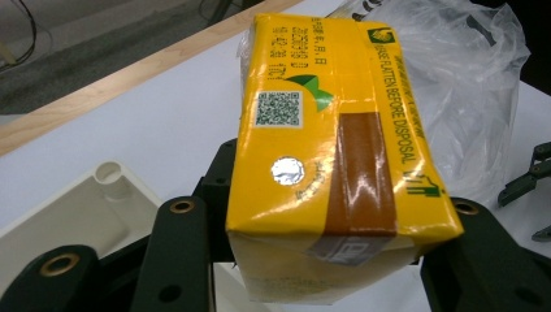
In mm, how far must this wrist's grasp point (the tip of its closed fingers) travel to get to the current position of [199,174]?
198

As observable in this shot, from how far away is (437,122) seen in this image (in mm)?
358

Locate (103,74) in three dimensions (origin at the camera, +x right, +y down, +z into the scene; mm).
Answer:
(-760, -360, 1236)

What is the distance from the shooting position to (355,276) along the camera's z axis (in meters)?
0.083

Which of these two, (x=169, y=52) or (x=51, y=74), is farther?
(x=51, y=74)

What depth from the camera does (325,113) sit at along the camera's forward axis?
74 millimetres

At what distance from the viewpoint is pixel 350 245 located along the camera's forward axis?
0.063 m

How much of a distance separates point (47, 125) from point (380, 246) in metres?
0.378

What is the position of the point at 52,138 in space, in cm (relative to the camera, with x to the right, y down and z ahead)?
(-22.9, -1.8, 28.7)

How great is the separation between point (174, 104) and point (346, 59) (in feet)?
0.932

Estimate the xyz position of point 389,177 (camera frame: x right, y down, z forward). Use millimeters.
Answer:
(26, 5, 65)

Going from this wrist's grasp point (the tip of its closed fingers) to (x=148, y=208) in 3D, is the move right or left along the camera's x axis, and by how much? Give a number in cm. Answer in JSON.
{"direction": "left", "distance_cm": 9.8}

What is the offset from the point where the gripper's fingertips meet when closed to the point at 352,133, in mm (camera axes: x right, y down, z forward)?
(10, -8, -41)

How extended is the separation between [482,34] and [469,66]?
0.132 feet

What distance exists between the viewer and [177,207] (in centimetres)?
7.8

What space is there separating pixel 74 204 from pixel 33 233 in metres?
0.026

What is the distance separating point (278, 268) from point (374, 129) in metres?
0.046

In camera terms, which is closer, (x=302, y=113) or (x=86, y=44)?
(x=302, y=113)

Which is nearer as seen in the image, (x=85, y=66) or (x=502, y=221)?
(x=502, y=221)

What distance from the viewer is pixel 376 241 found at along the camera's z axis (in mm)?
61

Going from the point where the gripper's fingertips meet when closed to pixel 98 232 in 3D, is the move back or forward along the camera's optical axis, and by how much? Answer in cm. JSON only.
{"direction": "forward", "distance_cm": 10.9}

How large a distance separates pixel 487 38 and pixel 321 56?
0.382 m

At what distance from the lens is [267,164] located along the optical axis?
66 mm

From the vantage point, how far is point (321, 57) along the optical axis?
0.276 ft

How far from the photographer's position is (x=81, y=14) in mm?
1426

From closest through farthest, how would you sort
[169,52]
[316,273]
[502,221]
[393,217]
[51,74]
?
1. [393,217]
2. [316,273]
3. [502,221]
4. [169,52]
5. [51,74]

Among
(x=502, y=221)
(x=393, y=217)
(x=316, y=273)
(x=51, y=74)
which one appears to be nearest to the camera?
(x=393, y=217)
